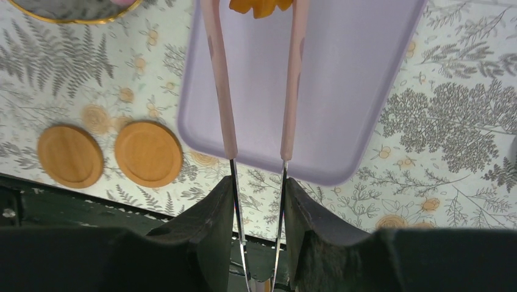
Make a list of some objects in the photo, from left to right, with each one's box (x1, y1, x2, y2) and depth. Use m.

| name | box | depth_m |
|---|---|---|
| round wooden coaster | [37, 125, 104, 189] | 0.346 |
| round wooden coaster | [115, 122, 183, 187] | 0.334 |
| light purple tray | [177, 0, 427, 186] | 0.278 |

